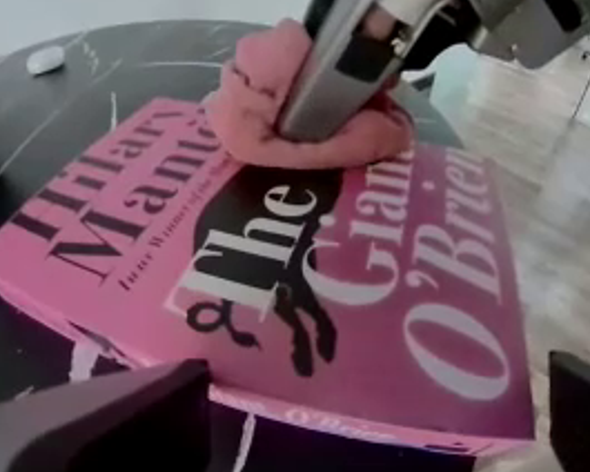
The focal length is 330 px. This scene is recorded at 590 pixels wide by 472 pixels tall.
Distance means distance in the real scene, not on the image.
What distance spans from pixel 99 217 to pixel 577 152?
7.488 ft

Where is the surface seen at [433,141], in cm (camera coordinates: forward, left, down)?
(23.9, -10.6, -7.4)

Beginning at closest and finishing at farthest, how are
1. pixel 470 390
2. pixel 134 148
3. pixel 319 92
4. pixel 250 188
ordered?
pixel 470 390, pixel 319 92, pixel 250 188, pixel 134 148

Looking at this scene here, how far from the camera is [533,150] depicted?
5.013 ft

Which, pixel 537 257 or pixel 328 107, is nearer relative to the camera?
pixel 328 107

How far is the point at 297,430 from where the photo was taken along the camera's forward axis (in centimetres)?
12.4

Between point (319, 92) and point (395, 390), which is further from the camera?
point (319, 92)

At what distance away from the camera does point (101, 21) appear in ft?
2.302

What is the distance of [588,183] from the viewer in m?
1.321

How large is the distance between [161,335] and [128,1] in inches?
36.38

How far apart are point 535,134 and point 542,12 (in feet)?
6.933

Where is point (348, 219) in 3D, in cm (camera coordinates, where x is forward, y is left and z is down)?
(14.7, -2.3, -0.7)

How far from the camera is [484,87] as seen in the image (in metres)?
2.060

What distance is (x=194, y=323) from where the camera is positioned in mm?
117

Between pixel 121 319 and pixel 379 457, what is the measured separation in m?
0.105

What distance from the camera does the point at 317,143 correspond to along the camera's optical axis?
0.166 m

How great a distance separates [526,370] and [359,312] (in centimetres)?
6.2

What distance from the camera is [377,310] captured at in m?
0.115

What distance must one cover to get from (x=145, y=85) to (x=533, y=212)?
1.491 m

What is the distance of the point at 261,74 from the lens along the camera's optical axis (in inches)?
5.89

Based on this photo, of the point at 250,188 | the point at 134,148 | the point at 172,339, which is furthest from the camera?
the point at 134,148

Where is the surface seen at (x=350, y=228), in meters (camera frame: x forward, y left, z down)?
(0.143, -0.024, -0.003)

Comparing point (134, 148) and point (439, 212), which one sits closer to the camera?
point (439, 212)
